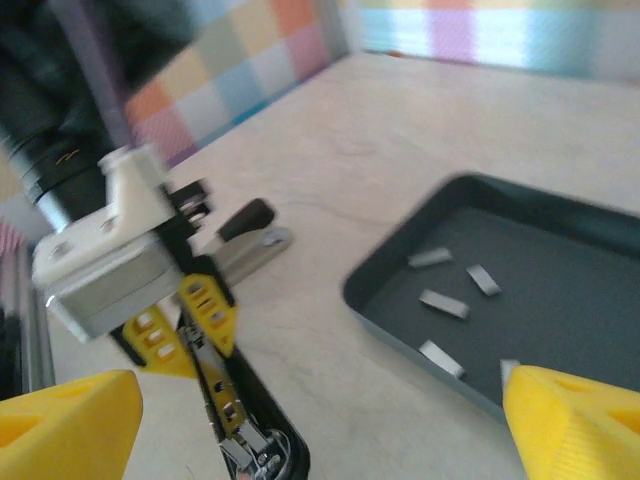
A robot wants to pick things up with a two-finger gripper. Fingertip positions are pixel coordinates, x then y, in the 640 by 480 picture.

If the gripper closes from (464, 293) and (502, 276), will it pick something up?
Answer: Yes

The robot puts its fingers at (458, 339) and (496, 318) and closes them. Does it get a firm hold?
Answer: No

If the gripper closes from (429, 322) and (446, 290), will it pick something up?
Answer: Yes

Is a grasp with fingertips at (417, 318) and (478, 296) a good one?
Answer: No

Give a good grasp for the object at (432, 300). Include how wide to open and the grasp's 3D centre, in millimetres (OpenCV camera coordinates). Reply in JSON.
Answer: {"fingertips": [[435, 324], [454, 293]], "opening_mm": 34, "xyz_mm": [108, 56, 325]}

